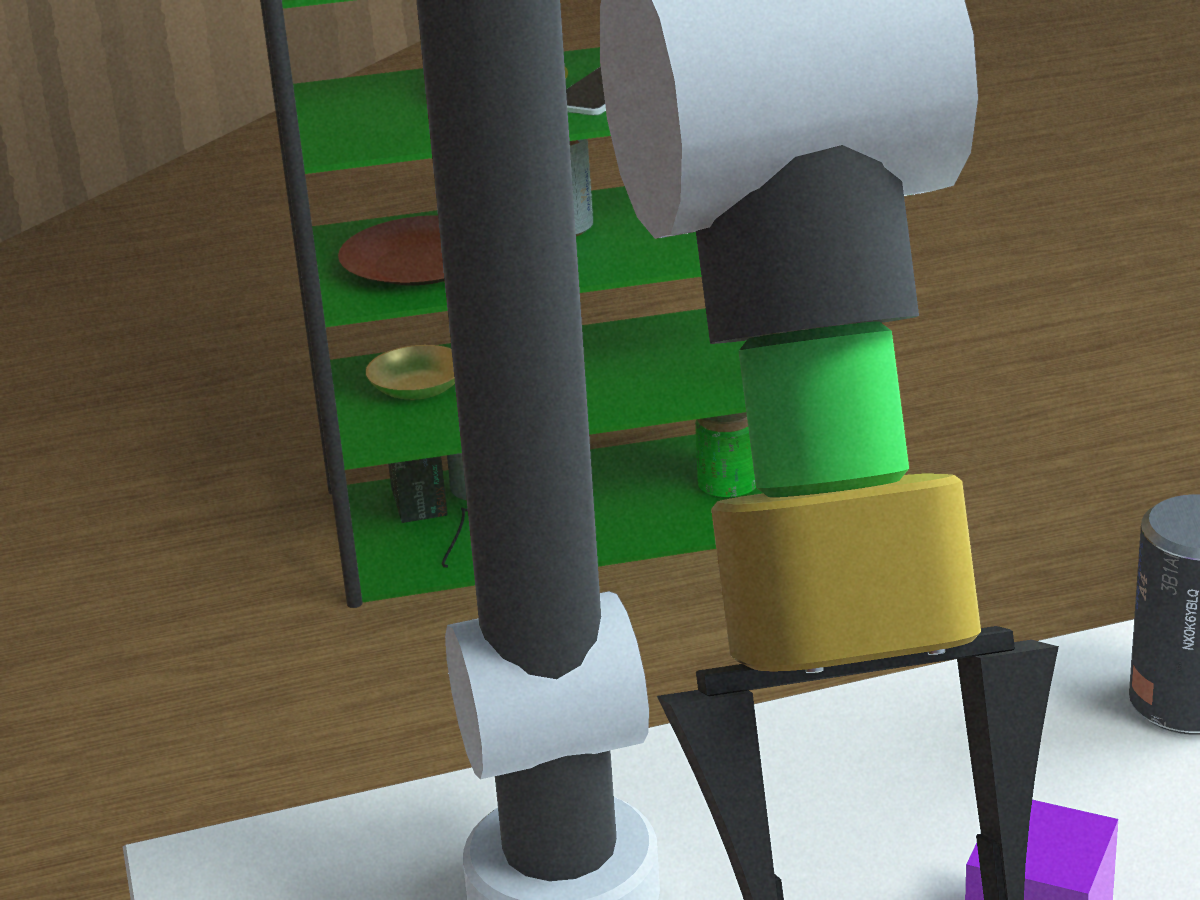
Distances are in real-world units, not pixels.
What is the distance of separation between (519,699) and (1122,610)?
170.4 centimetres

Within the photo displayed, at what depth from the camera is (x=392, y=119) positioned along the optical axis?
2.547 m

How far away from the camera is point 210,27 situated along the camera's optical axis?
13.470 ft

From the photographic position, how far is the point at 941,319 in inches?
130.29

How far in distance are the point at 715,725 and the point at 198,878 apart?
0.643m

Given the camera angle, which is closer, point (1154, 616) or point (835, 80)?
point (835, 80)

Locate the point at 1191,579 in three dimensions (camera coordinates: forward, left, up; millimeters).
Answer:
(1166, -317, -69)

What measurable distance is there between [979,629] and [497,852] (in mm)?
565

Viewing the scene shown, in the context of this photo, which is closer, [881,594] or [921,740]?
[881,594]

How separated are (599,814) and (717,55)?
596 millimetres

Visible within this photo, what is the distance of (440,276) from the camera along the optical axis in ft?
8.537

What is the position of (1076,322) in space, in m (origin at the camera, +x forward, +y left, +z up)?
(3.273, -0.718, 0.192)

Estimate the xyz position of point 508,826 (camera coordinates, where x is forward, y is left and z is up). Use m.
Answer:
(1.086, 0.046, -0.188)

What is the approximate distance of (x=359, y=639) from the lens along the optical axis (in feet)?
8.648

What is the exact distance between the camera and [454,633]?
1043 mm

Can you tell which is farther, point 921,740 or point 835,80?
point 921,740

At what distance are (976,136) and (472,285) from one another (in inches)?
124.42

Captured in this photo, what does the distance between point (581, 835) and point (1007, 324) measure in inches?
91.38

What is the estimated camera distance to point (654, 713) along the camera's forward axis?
8.094 ft

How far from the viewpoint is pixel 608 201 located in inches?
109.66

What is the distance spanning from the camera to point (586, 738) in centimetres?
104.2
